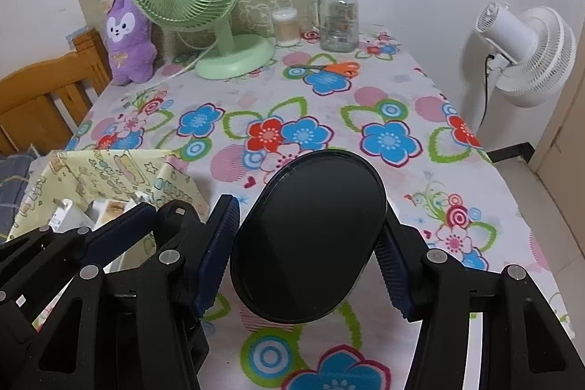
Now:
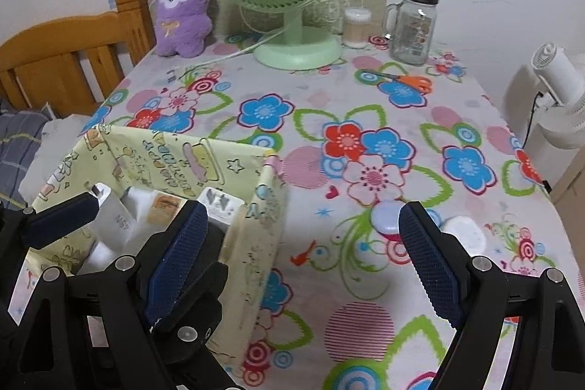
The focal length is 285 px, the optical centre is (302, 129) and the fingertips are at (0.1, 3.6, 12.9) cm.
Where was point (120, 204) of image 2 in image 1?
[82, 214]
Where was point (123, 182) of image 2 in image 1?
[86, 197]
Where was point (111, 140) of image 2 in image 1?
[69, 163]
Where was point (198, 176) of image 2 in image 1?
[131, 181]
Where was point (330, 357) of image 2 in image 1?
[245, 327]
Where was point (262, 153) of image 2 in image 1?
[164, 154]
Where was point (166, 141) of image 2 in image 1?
[103, 157]
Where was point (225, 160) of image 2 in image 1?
[143, 164]
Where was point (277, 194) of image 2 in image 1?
[180, 186]
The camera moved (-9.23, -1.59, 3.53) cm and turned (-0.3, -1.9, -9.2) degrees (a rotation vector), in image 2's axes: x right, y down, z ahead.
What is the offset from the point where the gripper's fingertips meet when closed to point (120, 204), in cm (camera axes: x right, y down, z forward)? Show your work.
Same point in image 1: (82, 214)
Lens distortion: too large to triangulate
Estimated depth ≈ 22.9 cm
Right of the camera ≈ -17.7 cm
Down from the camera ≈ 7.3 cm
Offset = (right, down, depth) − fingertips = (-17.7, 7.3, 22.9) − (0.1, 3.6, 12.9) = (-17.8, 3.7, 10.0) cm
Is that point where the fingertips would close? no
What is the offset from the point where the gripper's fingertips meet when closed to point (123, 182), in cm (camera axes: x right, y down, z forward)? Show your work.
Same point in image 1: (86, 197)
Lens distortion: too large to triangulate
Estimated depth ≈ 26.8 cm
Right of the camera ≈ -19.9 cm
Down from the camera ≈ 5.9 cm
Offset = (right, down, depth) − fingertips = (-19.9, 5.9, 26.8) − (0.1, 3.6, 12.9) = (-20.0, 2.3, 13.9) cm
Is that point where the fingertips would close? no
